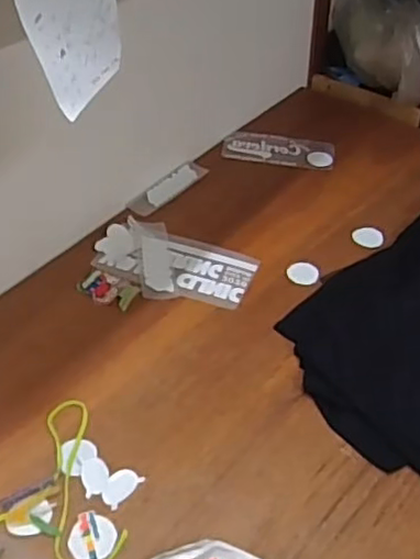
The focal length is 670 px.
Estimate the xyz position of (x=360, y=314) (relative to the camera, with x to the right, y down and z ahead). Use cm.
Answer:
(23.4, 5.4, 104.9)

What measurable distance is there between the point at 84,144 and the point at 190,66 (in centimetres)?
31.4

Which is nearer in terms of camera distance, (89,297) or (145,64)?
(89,297)

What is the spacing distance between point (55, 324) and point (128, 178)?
1.208 ft

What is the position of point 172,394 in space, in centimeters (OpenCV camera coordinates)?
(-5.6, 17.0, 100.1)

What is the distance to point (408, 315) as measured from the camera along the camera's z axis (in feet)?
3.297

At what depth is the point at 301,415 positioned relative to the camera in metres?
0.976

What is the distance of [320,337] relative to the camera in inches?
41.26

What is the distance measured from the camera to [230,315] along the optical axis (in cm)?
112.0

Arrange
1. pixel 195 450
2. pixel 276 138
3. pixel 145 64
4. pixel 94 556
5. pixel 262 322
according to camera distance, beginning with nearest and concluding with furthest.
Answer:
pixel 94 556 → pixel 195 450 → pixel 262 322 → pixel 145 64 → pixel 276 138

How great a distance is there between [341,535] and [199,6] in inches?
39.98

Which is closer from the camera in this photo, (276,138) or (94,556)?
(94,556)

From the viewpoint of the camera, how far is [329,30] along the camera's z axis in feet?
5.328

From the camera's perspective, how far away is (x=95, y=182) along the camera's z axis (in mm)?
1269

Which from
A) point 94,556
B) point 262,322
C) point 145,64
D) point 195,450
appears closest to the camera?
point 94,556

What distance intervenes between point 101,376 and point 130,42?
2.087 feet

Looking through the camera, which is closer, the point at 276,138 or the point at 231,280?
the point at 231,280

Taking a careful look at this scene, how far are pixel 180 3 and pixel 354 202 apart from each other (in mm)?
523

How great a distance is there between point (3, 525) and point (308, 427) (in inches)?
16.68

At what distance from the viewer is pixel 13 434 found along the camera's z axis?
951mm

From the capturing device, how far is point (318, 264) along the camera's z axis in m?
1.204

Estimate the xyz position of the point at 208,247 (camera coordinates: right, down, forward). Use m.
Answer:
(-0.003, -0.060, 1.243)

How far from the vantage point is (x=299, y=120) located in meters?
1.671
